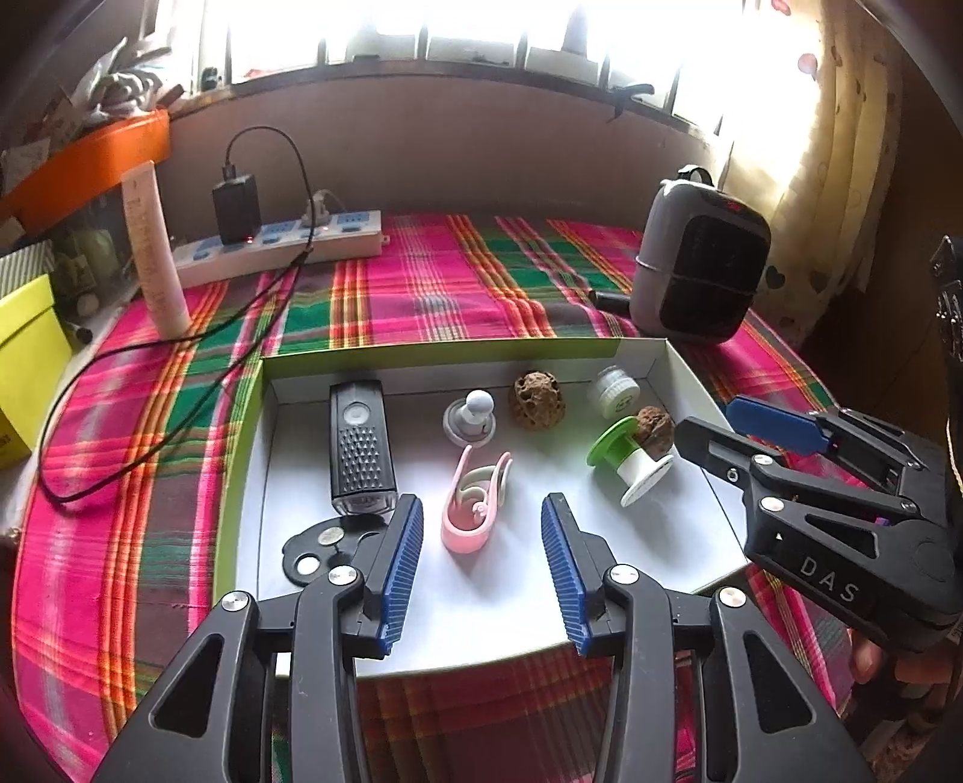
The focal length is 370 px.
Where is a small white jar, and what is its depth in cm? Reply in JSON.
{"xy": [613, 392], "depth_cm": 19.1}
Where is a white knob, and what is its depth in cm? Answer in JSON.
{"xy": [473, 415], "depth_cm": 16.5}
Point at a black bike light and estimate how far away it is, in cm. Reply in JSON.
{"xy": [360, 449], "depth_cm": 15.0}
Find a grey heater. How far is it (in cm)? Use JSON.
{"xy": [701, 279], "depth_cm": 23.2}
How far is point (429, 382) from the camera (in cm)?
19.9
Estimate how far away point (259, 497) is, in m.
0.144
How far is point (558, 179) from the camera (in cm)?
48.3
